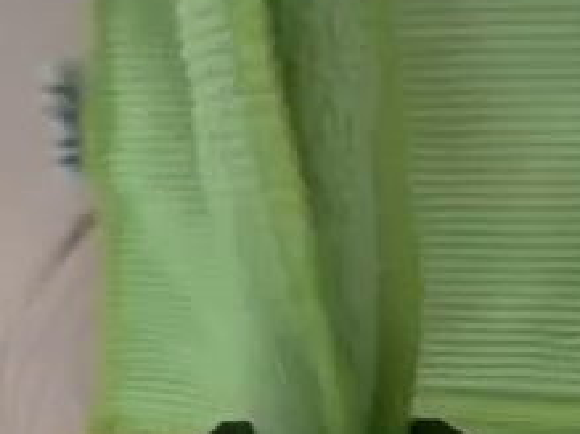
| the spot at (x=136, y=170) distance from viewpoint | 15 cm |
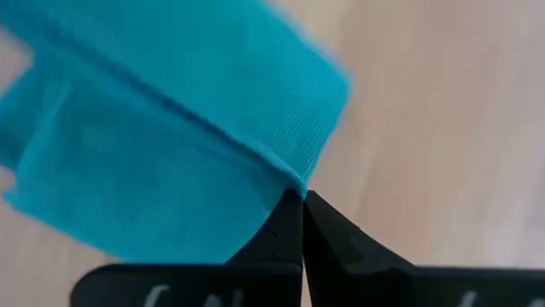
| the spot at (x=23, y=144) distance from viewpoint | 14 cm |
